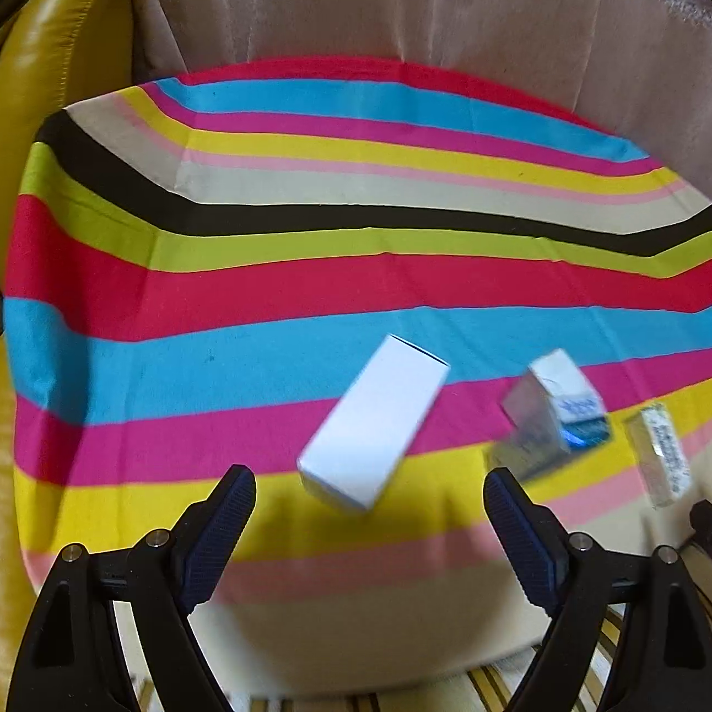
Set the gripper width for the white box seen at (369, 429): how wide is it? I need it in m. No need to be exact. 0.04
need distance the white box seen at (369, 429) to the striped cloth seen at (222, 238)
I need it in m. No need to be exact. 0.22
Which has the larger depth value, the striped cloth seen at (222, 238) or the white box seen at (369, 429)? striped cloth
